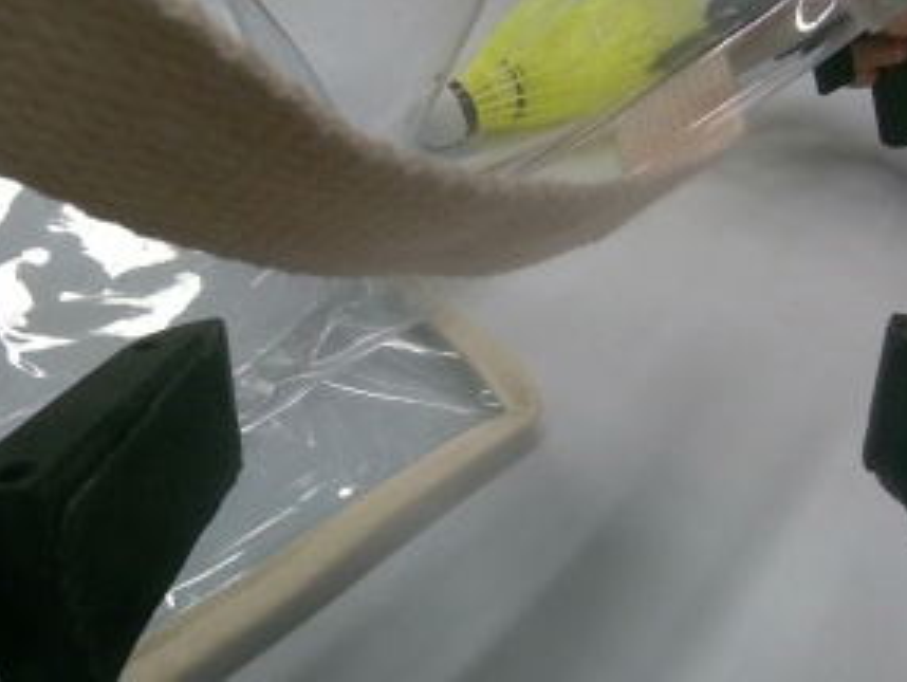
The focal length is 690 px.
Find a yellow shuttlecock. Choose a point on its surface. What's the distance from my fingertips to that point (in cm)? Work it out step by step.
Where the fingertips would meet: at (545, 340), depth ≈ 11.2 cm
Yellow shuttlecock: at (572, 49), depth ≈ 30.4 cm
Forward = object depth - fingertip depth = 30.4 - 11.2 = 19.2 cm
Right of the fingertips ≈ 3.1 cm
Down from the fingertips ≈ -11.8 cm
Straight-line distance = √(forward² + right² + down²) = √(19.2² + 3.1² + (-11.8)²) = 22.7 cm
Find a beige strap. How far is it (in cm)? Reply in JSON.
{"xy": [4, 42], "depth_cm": 4.5}
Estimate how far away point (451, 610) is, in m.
0.15
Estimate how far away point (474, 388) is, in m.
0.19
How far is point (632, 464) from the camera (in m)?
0.18
